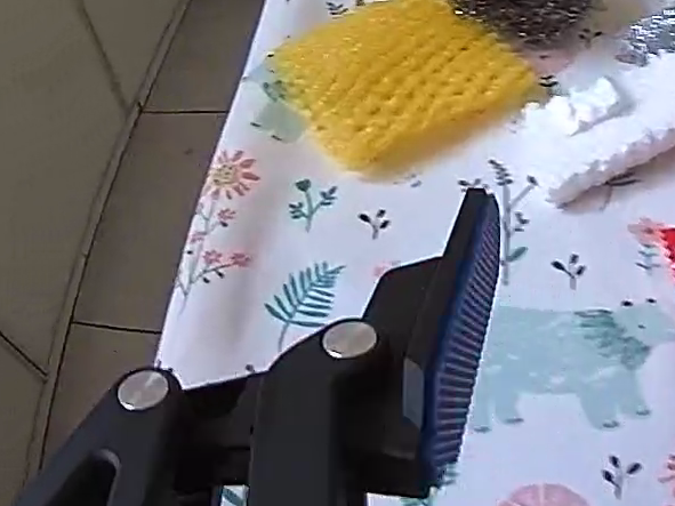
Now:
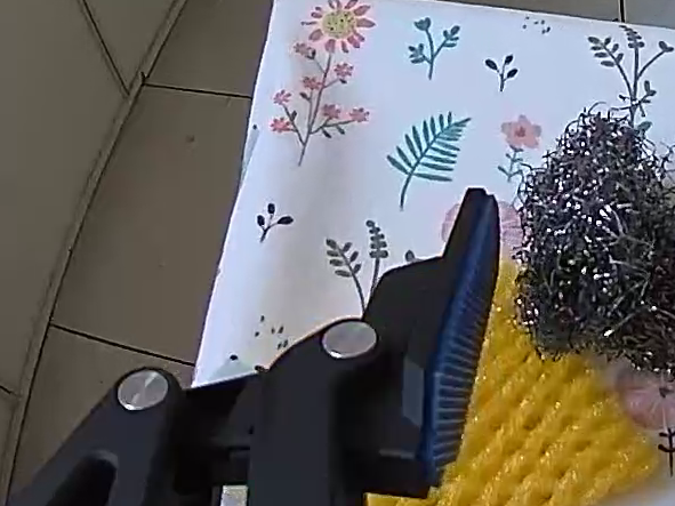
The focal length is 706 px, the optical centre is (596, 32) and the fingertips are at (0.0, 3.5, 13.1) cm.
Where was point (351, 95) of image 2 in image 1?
out of view
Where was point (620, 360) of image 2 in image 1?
[500, 15]
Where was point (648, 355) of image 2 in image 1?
[517, 17]
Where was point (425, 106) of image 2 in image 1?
out of view
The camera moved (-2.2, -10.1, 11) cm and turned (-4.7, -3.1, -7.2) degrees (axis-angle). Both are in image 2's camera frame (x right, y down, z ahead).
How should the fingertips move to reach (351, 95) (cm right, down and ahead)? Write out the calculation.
In image 1: out of view, so can't triangulate
Depth by eye ≈ 19.7 cm
Right of the camera ≈ -7.2 cm
Down from the camera ≈ 1.8 cm
From the fingertips = (right, down, depth) - fingertips = (-7.2, 1.8, 19.7) - (0.0, 3.5, 13.1) = (-7.2, -1.7, 6.6) cm
Between the fingers? no
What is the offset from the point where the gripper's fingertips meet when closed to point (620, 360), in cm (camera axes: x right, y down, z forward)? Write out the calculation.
In image 1: (500, 15)
Lens distortion: large, but it mostly cancels out here
With the camera's turn undone = (500, 15) rotated by (4.7, 3.1, 7.2) degrees = (545, -52)
Disparity in y = -52 - 360 = -412 px
Pixels from centre = -52 - 32 = -84 px
Depth = (focal length * move down - pixels from centre * move ahead) / disparity = (706 * (-10.1) - (-84) * 11) / (-412) = (-7130.6 - (-924)) / (-412) = -6206.6 / (-412) = 15.1 cm
Right of the camera ≈ 0.6 cm
Down from the camera ≈ 7.6 cm
From the fingertips = (right, down, depth) - fingertips = (0.6, 7.6, 15.1) - (0.0, 3.5, 13.1) = (0.6, 4.1, 2.0) cm
Between the fingers? no
